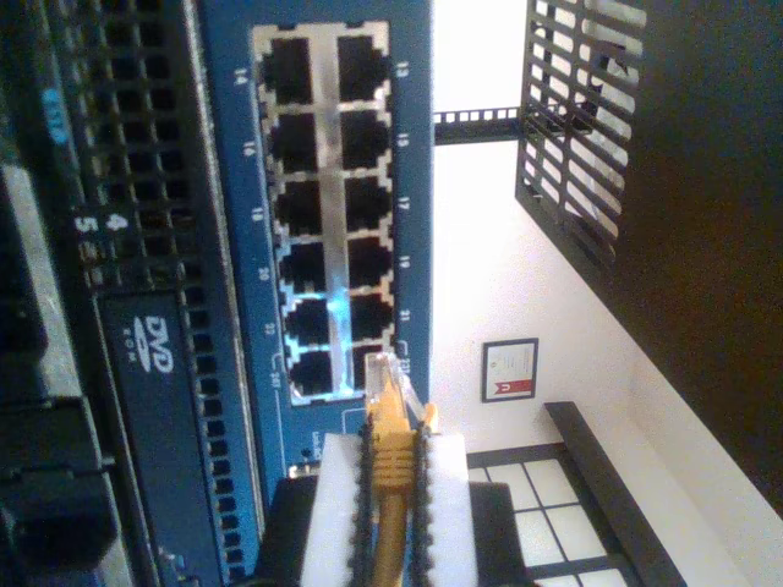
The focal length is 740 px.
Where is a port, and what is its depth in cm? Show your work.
Pixel: (362, 64)
Endpoints: (361, 37), (364, 99)
Size in pixels = sqrt((364 - 361)^2 + (99 - 37)^2) = 62 px
Physical size: about 1.1 cm
Distance = focal length * physical size / size in pixels = 740 * 1.1 / 62 = 13.1 cm
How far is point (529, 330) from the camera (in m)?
4.147
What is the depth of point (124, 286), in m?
0.144
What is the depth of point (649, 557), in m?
3.686
